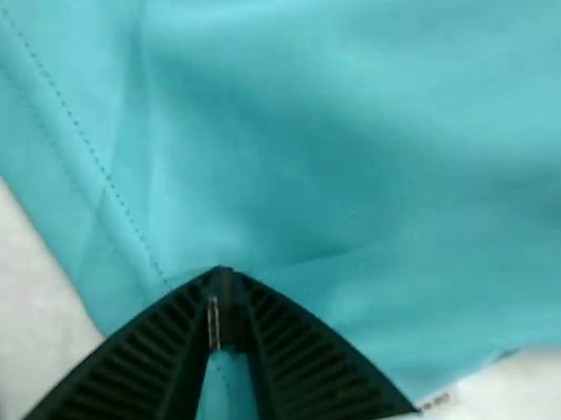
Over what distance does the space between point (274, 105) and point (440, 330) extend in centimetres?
6.6

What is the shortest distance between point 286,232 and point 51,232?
0.059 meters

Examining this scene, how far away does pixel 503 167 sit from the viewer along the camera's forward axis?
11.8 cm

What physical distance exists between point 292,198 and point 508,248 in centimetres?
5.1

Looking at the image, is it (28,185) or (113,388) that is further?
(28,185)

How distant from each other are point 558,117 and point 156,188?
9.5cm

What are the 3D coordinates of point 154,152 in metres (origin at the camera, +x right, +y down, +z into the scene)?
(-0.031, -0.014, 0.122)

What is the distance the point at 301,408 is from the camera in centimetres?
8.3

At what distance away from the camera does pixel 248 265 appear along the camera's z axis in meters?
0.123

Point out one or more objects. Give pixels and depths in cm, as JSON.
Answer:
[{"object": "teal shirt", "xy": [347, 112], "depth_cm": 11.7}]

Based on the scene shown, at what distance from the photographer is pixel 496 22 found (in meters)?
0.118

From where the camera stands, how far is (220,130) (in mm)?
121

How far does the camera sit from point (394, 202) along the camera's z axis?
0.392ft

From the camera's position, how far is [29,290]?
0.412 feet

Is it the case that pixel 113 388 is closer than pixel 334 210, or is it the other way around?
pixel 113 388

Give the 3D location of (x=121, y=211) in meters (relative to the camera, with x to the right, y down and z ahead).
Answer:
(-0.039, 0.000, 0.121)

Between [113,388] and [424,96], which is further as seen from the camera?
[424,96]

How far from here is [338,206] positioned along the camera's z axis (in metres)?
0.120
